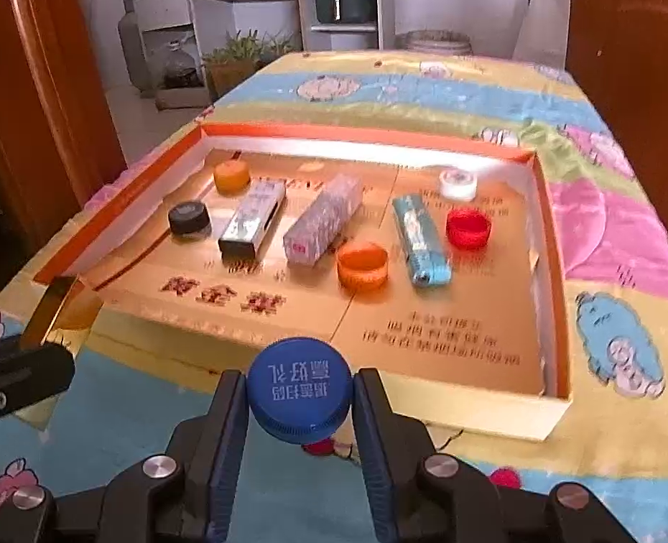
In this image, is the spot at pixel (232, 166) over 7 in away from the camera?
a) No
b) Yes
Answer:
b) Yes
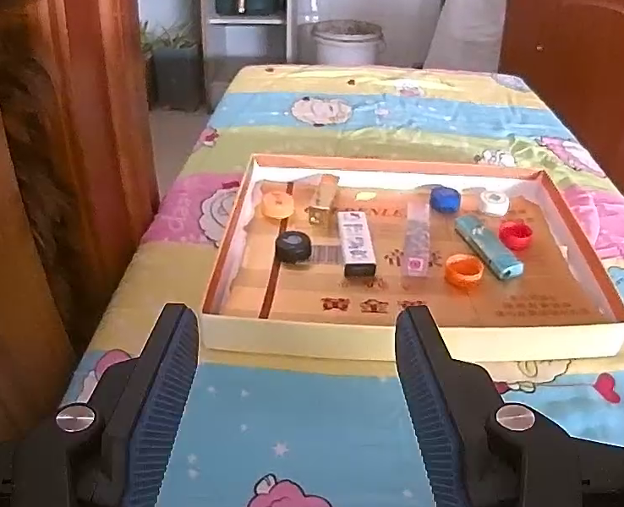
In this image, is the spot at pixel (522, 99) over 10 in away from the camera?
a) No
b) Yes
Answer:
b) Yes
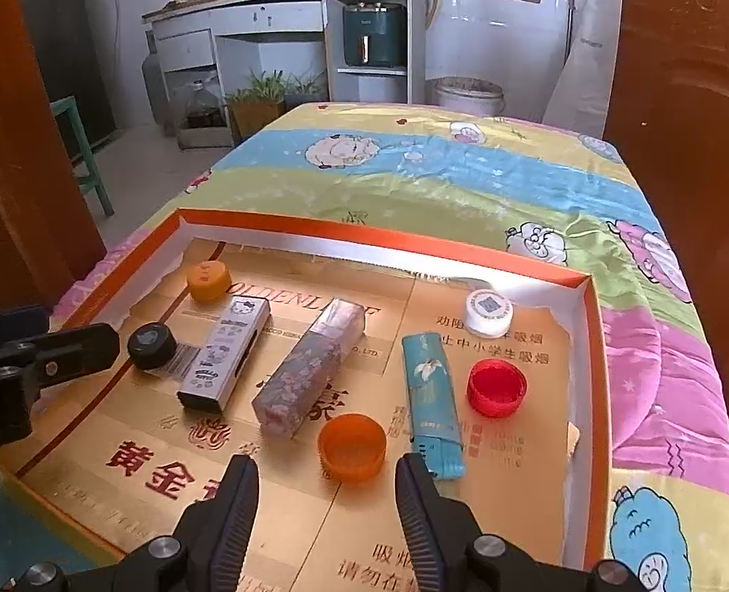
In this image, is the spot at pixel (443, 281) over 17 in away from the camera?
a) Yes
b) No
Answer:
b) No
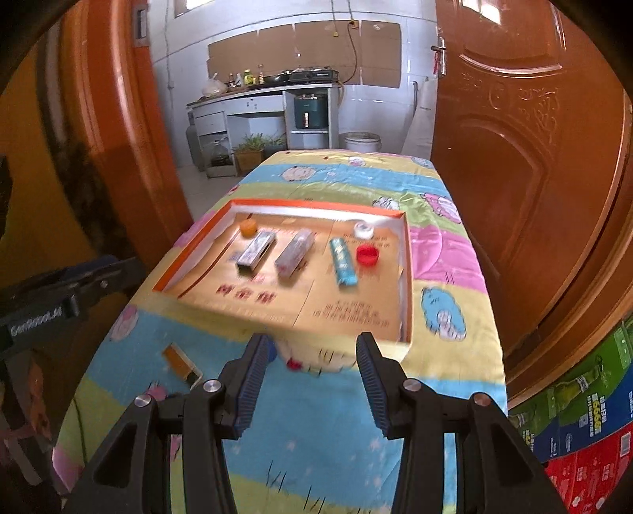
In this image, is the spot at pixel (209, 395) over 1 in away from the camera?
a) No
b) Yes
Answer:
b) Yes
